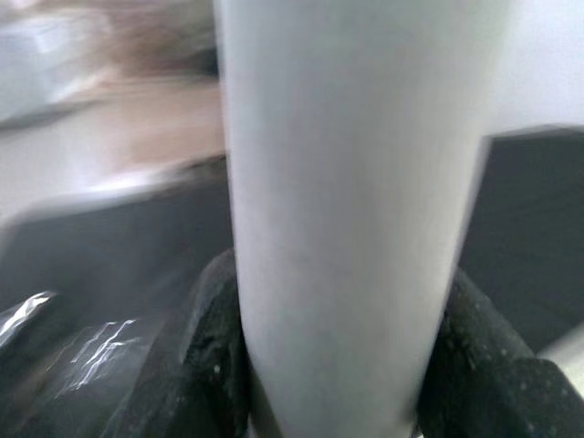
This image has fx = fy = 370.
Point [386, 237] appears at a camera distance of 0.051 meters.
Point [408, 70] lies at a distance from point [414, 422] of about 0.062 meters.
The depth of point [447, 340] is 0.061 meters.
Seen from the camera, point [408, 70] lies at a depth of 0.048 meters.
